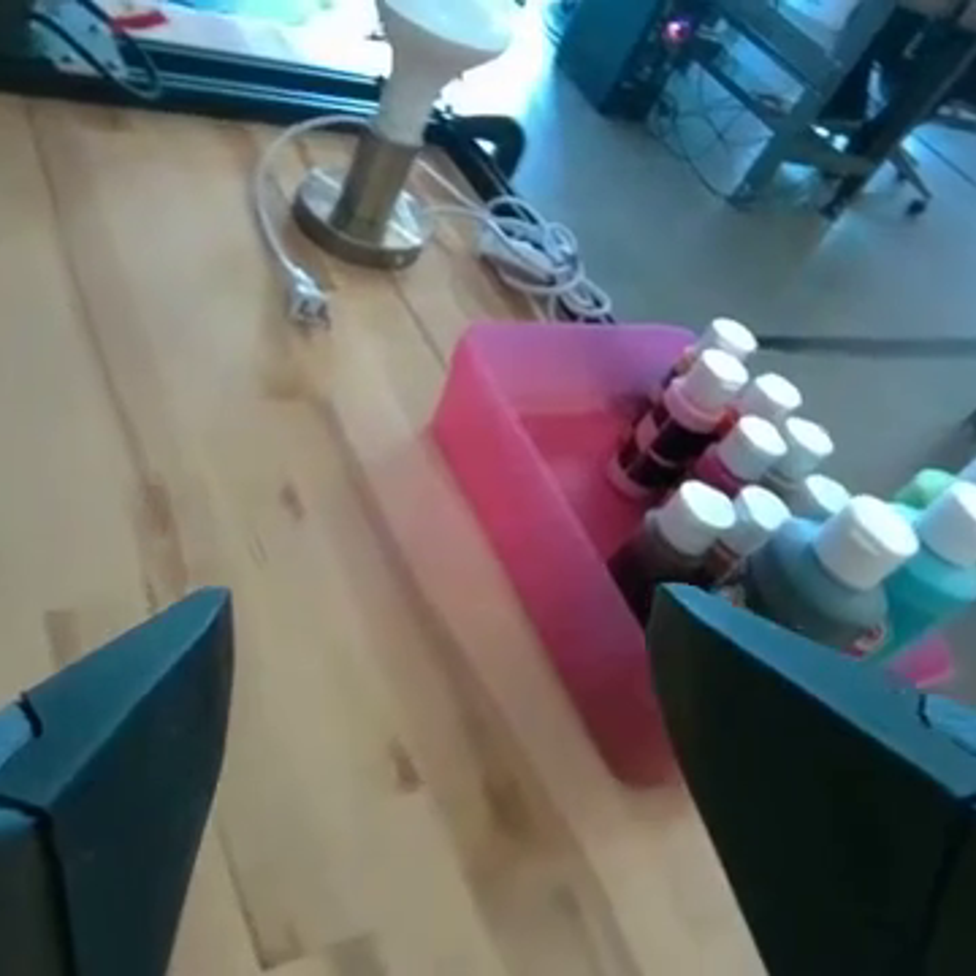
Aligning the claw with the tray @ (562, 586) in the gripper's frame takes 7 centimetres to the right and 14 centimetres down.
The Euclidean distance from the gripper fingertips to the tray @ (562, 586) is 32 centimetres.
